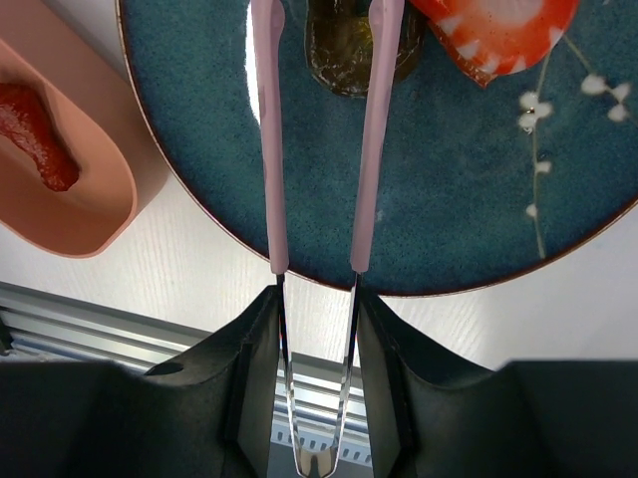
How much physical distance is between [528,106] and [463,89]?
0.089 feet

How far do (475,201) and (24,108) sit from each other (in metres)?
0.225

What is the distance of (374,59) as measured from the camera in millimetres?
112

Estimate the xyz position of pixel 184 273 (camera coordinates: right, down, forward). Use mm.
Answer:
(-96, 21, 271)

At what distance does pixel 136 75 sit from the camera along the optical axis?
15.8 centimetres

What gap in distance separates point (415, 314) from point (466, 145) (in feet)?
0.397

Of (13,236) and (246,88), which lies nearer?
(246,88)

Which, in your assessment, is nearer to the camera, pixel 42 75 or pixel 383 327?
pixel 383 327

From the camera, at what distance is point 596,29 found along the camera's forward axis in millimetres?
134

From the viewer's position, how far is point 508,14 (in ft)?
0.408

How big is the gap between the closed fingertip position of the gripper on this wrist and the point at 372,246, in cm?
6.4

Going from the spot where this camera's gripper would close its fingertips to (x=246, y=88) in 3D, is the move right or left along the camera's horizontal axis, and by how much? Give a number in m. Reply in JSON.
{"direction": "left", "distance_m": 0.032}

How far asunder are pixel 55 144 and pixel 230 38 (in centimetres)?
12.1

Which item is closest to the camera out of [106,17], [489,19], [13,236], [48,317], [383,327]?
[383,327]

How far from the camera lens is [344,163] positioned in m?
0.188

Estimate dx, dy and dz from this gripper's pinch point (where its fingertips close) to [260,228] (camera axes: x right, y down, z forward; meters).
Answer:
(-0.030, -0.027, 0.053)

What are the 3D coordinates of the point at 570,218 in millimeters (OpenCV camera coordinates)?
(107, -11, 167)

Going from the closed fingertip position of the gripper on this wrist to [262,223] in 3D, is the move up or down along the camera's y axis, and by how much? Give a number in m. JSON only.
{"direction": "up", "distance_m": 0.030}

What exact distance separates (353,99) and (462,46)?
0.169 ft

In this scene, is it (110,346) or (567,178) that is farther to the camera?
(110,346)

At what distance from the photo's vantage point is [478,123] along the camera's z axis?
166 mm

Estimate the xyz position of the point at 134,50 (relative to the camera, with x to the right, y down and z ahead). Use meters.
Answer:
(-0.075, -0.076, 0.153)

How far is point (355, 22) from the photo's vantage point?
5.76 inches

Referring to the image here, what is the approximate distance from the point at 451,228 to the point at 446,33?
0.090 m

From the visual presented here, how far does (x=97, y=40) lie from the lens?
0.182 meters

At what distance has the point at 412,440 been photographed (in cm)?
6.1

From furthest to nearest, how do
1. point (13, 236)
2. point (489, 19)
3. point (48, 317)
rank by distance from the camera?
point (48, 317), point (13, 236), point (489, 19)
